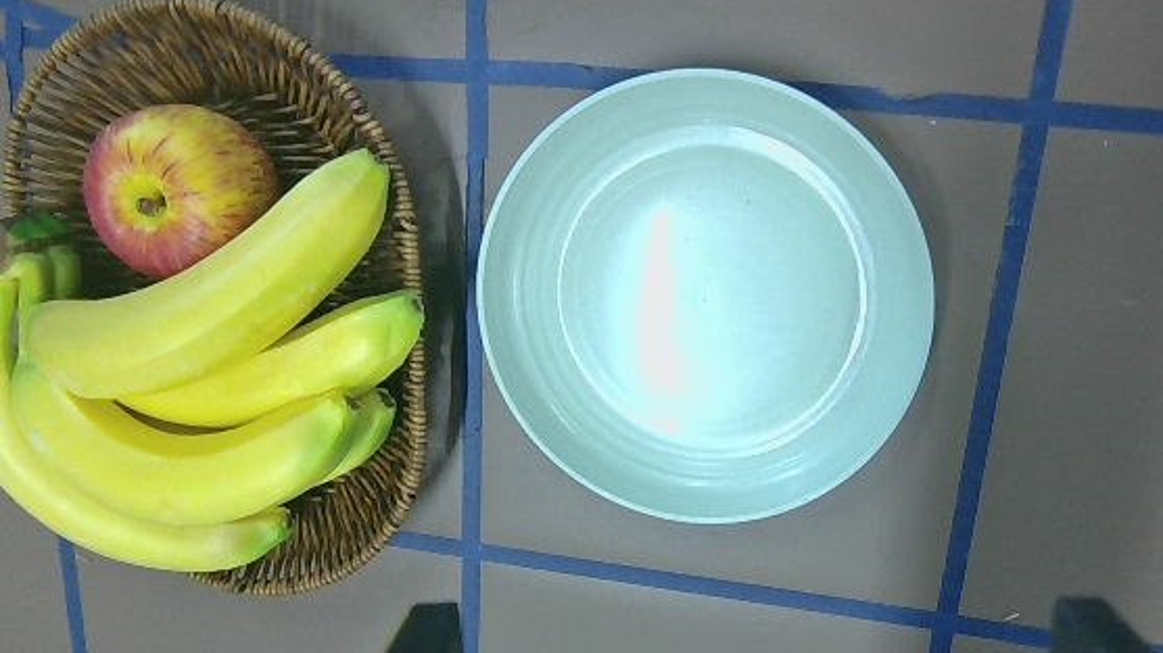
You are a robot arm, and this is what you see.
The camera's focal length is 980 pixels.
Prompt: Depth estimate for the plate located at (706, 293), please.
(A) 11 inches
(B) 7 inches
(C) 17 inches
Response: (C)

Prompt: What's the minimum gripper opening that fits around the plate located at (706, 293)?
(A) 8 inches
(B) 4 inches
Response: (A)

